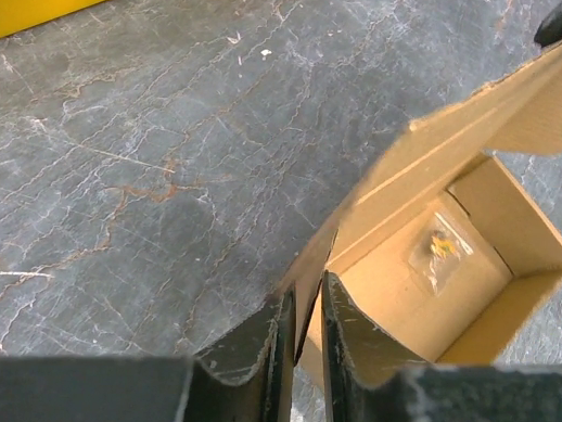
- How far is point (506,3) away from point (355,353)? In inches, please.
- around 20.1 inches
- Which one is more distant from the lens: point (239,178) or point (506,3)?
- point (506,3)
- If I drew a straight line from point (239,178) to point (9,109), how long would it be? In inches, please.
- around 5.3 inches
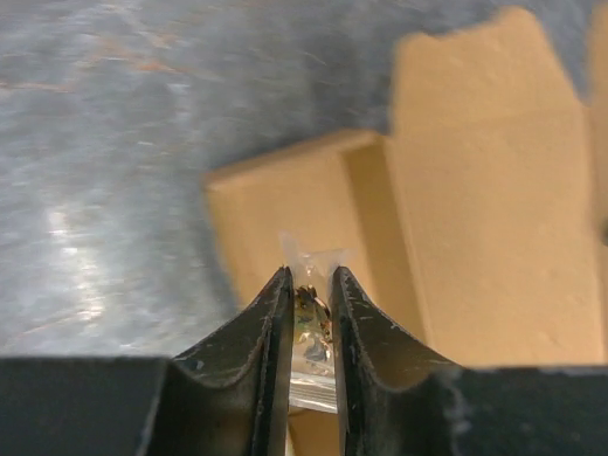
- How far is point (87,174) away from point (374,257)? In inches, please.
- around 7.2 inches
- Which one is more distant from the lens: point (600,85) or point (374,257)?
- point (374,257)
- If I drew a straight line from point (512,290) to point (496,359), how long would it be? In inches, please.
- around 1.9 inches
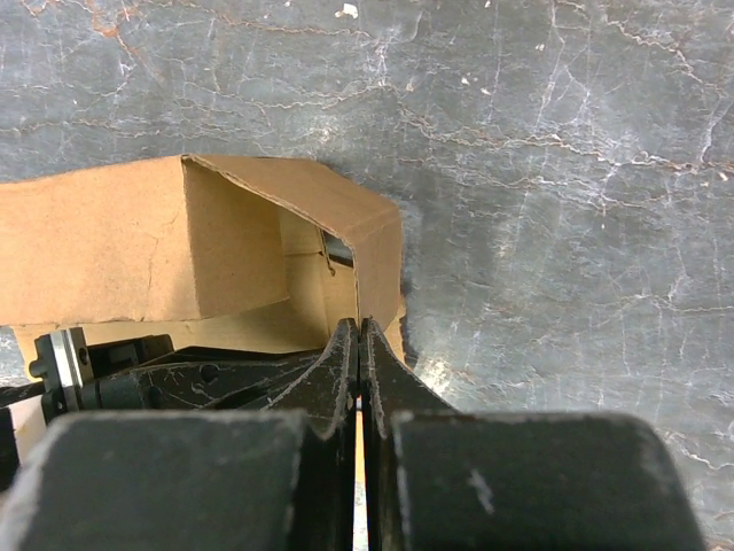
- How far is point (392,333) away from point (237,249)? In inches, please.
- around 4.3 inches
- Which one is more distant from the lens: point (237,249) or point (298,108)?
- point (298,108)
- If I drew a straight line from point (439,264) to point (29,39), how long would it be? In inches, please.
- around 10.4 inches
